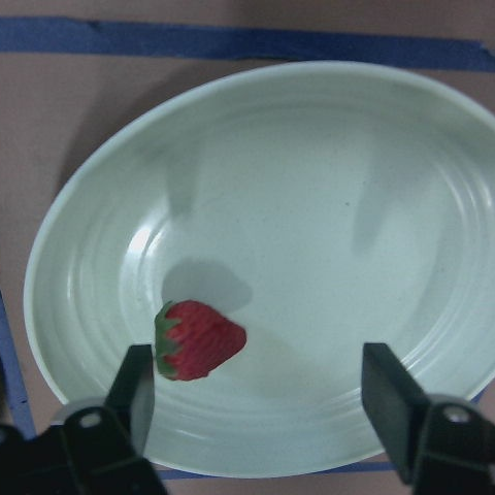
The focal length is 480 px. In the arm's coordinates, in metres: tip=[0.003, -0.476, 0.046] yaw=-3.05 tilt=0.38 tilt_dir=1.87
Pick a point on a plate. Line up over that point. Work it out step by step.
Plate: pixel (344, 205)
Going straight down, the gripper lands at: (245, 282)
Offset right in the image ≈ 0.037 m
Offset up in the image ≈ 0.034 m
Image right, in the arm's axes = (cos(yaw), sin(yaw)) = (cos(-3.05), sin(-3.05)) = (-0.996, -0.091)
Image up, in the arm's axes = (-sin(yaw), cos(yaw)) = (0.091, -0.996)
Move = offset right × image right + offset up × image up = 0.037 × (-0.996, -0.091) + 0.034 × (0.091, -0.996) = (-0.034, -0.037) m
New position = tip + move = (0.003, -0.476) + (-0.034, -0.037) = (-0.031, -0.513) m
Distance to move = √((-0.034)² + (-0.037)²) = 0.050 m
Lined up already (within 0.02 m)? 0.050 ≥ 0.02, so no
